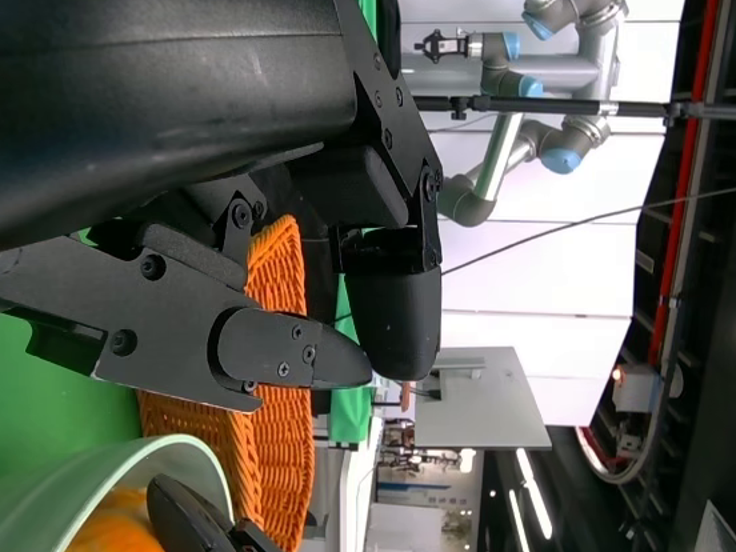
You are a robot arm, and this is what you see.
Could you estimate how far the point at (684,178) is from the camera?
13.4 feet
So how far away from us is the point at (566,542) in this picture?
18.9 feet
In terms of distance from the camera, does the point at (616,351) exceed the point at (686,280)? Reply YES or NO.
NO
